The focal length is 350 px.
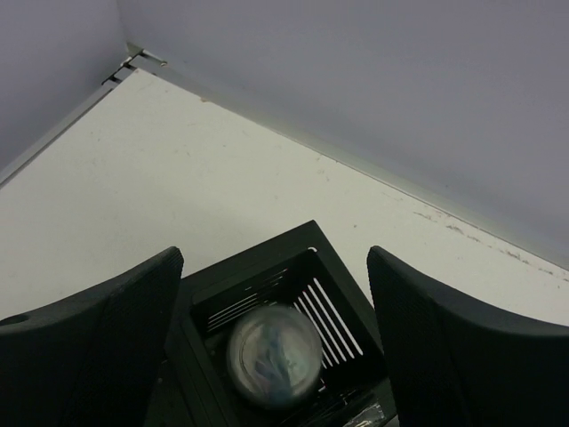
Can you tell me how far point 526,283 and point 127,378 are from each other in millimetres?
414

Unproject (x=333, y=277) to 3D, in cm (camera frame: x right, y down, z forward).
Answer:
(2.3, 3.3, 18.5)

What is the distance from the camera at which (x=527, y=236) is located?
41.7 centimetres

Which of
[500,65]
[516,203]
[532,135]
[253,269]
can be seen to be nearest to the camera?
[253,269]

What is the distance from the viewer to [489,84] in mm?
315

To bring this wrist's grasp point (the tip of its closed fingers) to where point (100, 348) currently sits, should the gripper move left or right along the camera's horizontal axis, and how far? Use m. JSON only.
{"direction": "left", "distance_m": 0.040}

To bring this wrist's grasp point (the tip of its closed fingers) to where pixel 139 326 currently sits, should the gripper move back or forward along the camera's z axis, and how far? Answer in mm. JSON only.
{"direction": "back", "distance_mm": 39}

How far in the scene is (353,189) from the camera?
39.0cm

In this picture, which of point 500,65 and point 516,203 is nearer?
point 500,65

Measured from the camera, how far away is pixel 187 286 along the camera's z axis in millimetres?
166

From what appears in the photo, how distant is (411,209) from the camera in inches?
15.50

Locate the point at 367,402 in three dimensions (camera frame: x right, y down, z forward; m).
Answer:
(0.035, 0.085, 0.157)

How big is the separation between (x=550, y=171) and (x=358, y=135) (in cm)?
20.5

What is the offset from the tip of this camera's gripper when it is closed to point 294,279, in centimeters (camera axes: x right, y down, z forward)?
(1.1, 1.5, 6.8)

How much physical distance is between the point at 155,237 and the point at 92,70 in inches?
9.65

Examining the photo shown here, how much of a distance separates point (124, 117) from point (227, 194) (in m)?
0.14

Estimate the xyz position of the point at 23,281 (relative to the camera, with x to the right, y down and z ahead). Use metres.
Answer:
(-0.210, 0.052, 0.270)

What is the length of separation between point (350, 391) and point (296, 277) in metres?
0.07

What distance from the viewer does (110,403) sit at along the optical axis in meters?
0.09

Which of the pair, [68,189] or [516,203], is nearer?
[68,189]

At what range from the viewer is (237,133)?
0.40 metres

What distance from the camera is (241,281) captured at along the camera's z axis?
17.3 cm

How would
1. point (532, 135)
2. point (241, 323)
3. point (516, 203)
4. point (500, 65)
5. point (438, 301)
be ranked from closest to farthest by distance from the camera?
point (438, 301)
point (241, 323)
point (500, 65)
point (532, 135)
point (516, 203)

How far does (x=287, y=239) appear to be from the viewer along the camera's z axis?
191mm

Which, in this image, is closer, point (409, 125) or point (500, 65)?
point (500, 65)

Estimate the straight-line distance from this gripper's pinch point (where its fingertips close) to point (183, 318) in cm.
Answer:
4.7

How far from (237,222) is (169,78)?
8.77 inches
